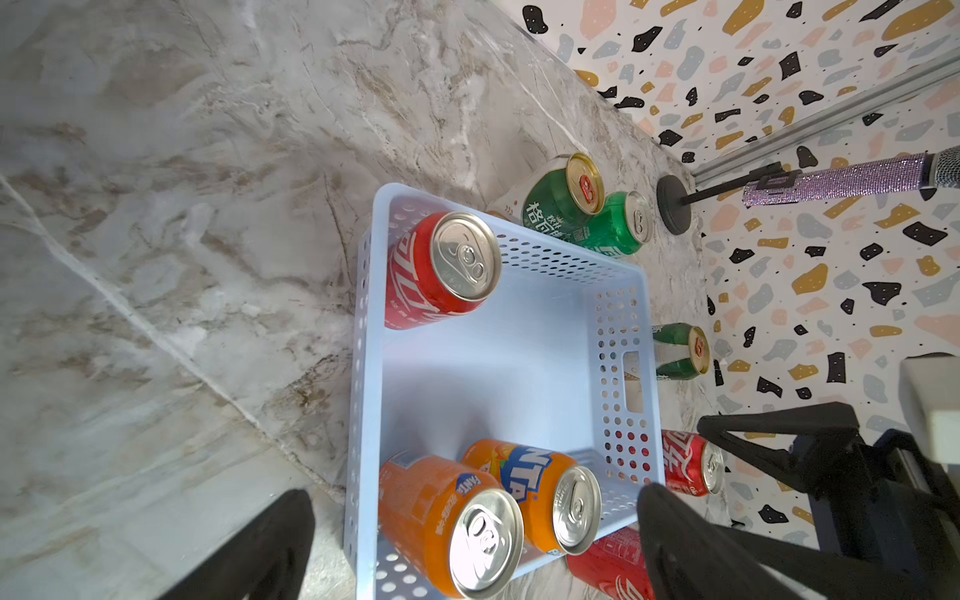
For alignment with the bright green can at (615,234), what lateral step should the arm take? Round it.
6 inches right
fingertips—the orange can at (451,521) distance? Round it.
4 inches
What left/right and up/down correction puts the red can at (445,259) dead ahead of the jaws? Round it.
1 inch left / 1 inch up
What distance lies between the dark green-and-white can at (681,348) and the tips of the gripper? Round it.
15 inches
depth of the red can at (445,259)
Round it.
8 inches
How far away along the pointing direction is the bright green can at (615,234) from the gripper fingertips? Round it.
11 inches
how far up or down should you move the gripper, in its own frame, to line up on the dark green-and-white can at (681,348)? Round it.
5 inches down
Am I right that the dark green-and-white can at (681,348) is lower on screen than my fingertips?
no
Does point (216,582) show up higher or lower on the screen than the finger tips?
lower
